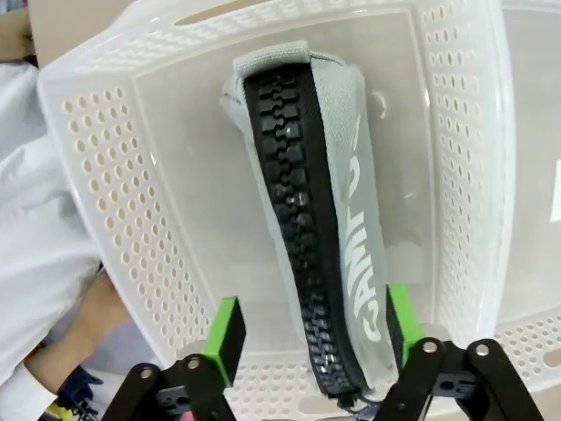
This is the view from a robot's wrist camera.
From where the picture was taken, the spot at 511,266 is about 216 mm away.
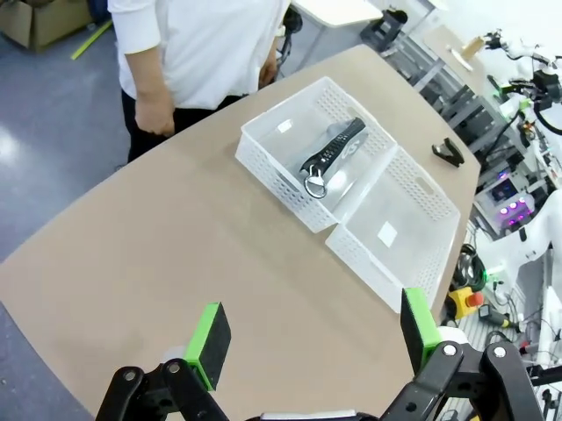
From where the picture was taken, the spot at 467,282 is about 844 mm away.
